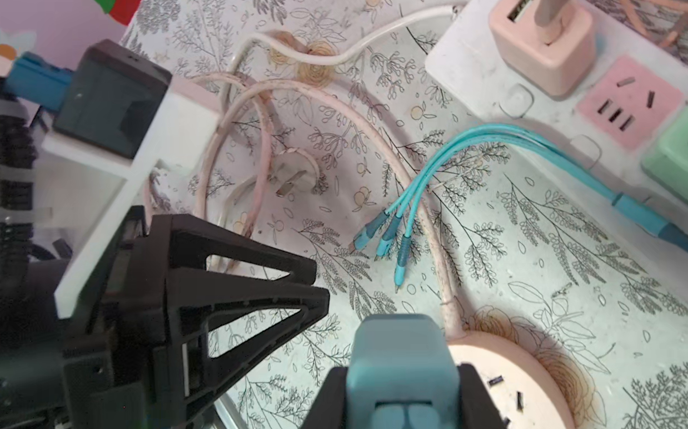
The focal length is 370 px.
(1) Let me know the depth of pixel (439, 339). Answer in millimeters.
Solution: Looks like 94 mm.
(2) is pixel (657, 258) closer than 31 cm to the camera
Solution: Yes
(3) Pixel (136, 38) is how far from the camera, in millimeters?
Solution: Approximately 420 mm.
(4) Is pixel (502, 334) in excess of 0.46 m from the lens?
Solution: No
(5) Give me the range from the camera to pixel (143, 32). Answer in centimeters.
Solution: That's 41.5 cm.
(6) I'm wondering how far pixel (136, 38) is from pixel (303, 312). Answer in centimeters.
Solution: Estimated: 36.4 cm.
